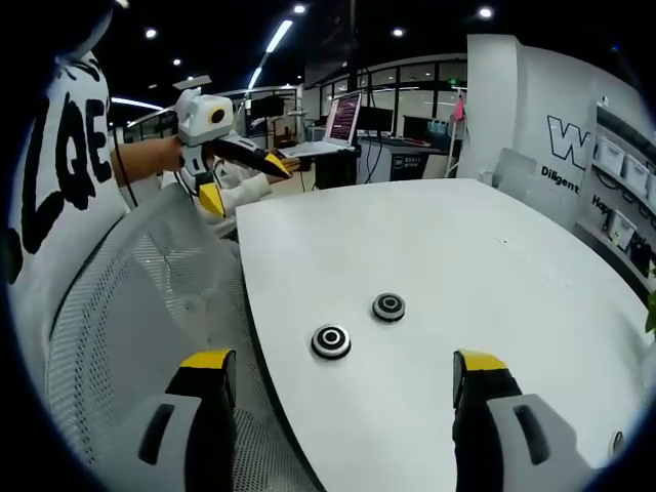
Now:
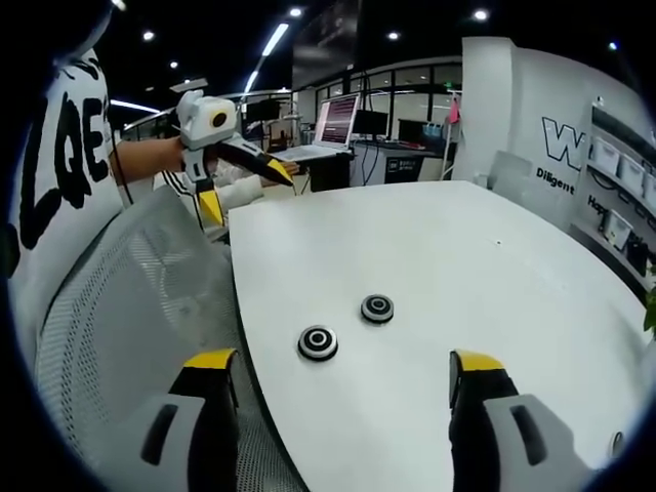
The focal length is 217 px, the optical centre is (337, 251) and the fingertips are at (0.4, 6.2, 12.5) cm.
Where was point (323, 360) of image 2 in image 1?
[336, 358]
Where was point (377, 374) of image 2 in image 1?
[389, 372]
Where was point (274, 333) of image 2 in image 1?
[286, 331]
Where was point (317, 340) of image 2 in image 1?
[330, 339]
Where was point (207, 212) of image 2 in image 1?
[209, 204]
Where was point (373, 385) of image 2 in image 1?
[385, 383]
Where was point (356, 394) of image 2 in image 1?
[368, 392]
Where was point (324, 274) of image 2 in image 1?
[334, 272]
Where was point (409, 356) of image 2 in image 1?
[419, 354]
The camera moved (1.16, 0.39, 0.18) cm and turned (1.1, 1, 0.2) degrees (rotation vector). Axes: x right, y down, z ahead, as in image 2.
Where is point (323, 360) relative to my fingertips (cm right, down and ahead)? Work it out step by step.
Same point in image 1: (336, 358)
Lens distortion: too large to triangulate
Depth ≈ 21.8 cm
Right of the camera ≈ -1.6 cm
Down from the camera ≈ 12.0 cm
From the fingertips = (right, down, depth) − fingertips = (-1.6, 12.0, 21.8) − (0.4, 6.2, 12.5) = (-2.0, 5.8, 9.3) cm
Is that point where the fingertips would close? no
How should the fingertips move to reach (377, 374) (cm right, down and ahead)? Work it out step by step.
Same point in image 1: (389, 372)
Lens distortion: too large to triangulate
Depth ≈ 20.6 cm
Right of the camera ≈ 4.4 cm
Down from the camera ≈ 13.4 cm
From the fingertips = (right, down, depth) − fingertips = (4.4, 13.4, 20.6) − (0.4, 6.2, 12.5) = (4.0, 7.2, 8.1) cm
Is that point where the fingertips would close? no
